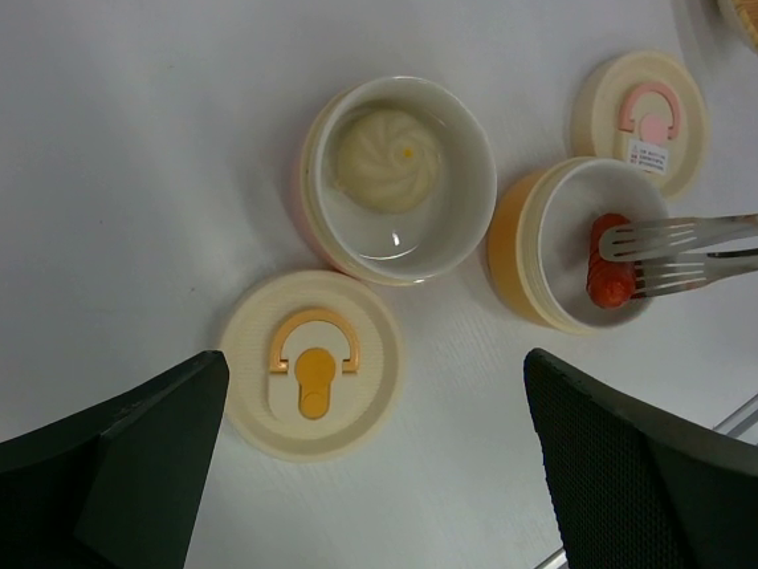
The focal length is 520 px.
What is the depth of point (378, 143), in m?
0.28
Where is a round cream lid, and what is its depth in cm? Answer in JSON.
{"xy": [312, 341], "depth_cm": 30.3}
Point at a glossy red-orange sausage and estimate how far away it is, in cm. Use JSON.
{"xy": [608, 279], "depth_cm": 33.0}
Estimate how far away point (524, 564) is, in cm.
38.7
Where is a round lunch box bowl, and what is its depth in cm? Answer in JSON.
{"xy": [459, 222], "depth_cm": 30.9}
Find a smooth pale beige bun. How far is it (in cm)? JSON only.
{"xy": [388, 155], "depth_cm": 27.7}
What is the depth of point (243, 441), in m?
0.31
